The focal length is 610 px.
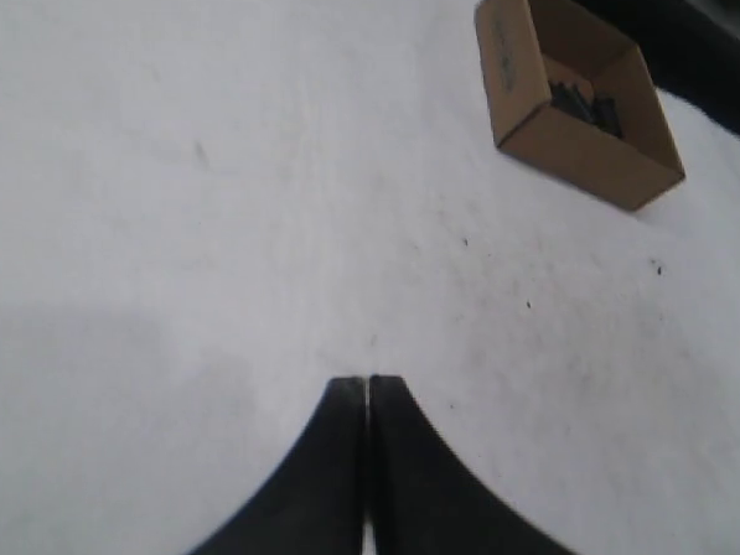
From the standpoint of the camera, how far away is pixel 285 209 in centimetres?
30.4

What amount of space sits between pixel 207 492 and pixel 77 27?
219 mm

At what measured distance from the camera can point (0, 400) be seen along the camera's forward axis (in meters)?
0.203

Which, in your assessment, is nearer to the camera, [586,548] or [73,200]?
[73,200]

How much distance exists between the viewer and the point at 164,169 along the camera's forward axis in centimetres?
27.5

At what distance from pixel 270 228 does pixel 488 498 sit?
230 mm

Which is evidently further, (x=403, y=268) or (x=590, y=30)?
(x=590, y=30)

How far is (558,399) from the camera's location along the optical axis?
353mm

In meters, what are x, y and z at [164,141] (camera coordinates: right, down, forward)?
(-0.096, -0.063, 0.282)

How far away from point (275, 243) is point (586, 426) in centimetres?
20.6

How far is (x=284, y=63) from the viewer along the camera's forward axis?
13.87 inches

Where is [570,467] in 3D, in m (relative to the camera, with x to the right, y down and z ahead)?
(0.106, 0.101, 0.334)

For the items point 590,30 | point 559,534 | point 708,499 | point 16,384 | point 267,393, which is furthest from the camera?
point 590,30

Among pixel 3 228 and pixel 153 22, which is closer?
pixel 3 228

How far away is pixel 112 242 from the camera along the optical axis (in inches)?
9.74

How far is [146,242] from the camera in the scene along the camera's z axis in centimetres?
25.5

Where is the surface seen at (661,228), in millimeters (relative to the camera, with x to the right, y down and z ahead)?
(243, -41, 518)

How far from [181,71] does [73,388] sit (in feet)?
0.557

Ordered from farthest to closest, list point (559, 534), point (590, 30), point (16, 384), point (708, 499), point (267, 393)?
point (590, 30)
point (708, 499)
point (559, 534)
point (267, 393)
point (16, 384)

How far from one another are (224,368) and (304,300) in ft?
0.172

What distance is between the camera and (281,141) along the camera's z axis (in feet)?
1.059

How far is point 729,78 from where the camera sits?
2.381 feet

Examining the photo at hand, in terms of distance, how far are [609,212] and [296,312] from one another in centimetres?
30.8
